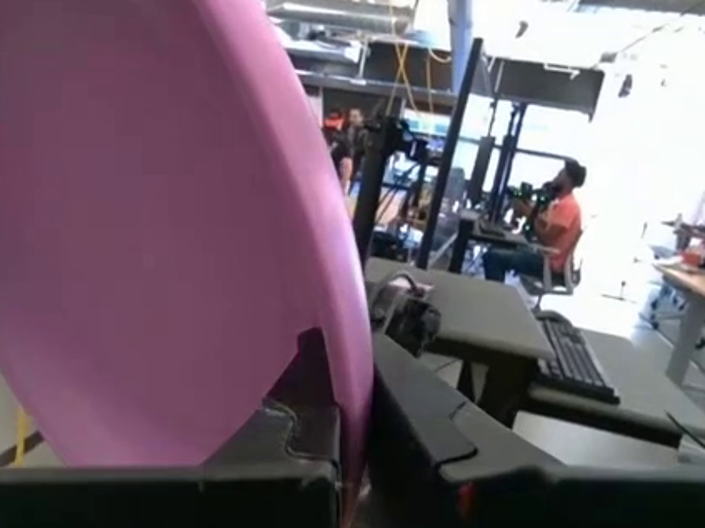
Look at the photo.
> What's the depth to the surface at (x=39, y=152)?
Approximately 16.0 centimeters.
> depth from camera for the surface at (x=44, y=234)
Looks like 17.1 centimeters.
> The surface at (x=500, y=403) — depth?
The depth is 112.0 centimeters.
